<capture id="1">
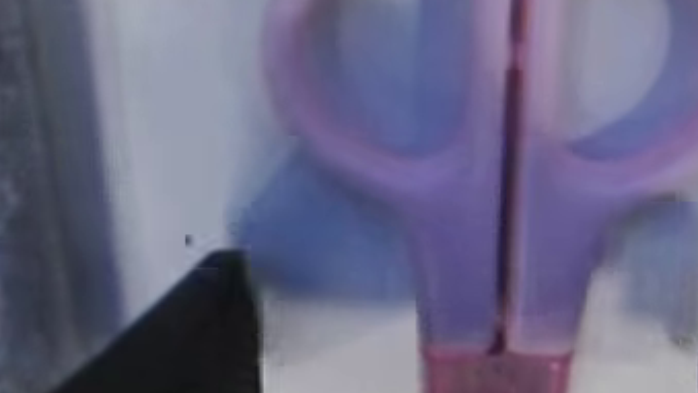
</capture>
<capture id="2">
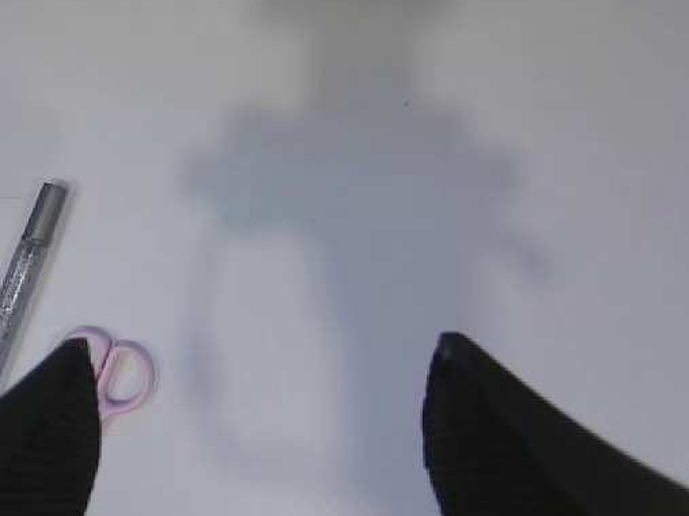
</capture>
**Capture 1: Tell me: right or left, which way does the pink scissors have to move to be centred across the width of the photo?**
Left

